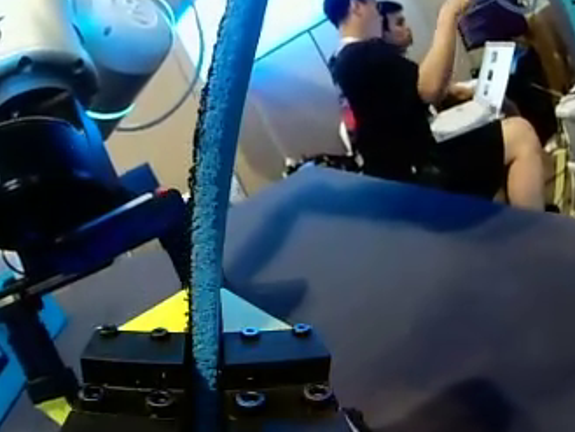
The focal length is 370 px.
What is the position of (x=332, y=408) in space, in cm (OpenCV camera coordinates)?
(1.2, 4.1, 7.2)

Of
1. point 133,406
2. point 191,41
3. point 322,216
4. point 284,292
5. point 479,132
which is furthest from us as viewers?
point 191,41

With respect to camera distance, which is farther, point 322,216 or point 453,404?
point 322,216

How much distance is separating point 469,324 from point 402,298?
81 mm

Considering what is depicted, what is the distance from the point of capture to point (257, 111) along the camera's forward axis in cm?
208.6

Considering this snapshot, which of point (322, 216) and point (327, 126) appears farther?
point (327, 126)

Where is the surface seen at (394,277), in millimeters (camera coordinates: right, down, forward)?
(107, 63, 357)

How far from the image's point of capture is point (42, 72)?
0.16 m

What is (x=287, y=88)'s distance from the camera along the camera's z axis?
6.621 feet

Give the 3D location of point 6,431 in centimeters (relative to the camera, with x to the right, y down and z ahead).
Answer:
(-30.7, 28.6, 29.5)

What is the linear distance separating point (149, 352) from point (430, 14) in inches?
104.11

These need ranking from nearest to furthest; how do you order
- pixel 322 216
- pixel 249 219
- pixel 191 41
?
pixel 322 216 → pixel 249 219 → pixel 191 41

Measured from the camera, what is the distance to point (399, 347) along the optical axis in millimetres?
266

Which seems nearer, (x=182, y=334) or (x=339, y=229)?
(x=182, y=334)

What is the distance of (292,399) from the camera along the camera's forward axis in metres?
0.07

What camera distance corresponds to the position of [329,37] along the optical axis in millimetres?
1879

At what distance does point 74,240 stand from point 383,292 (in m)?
0.27

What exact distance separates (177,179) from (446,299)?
2089mm

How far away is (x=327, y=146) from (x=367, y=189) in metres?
1.53

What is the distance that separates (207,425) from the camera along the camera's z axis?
0.264 feet

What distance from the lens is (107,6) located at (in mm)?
240

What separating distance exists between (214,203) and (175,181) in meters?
2.23

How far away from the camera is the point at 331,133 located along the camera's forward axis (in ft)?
6.81
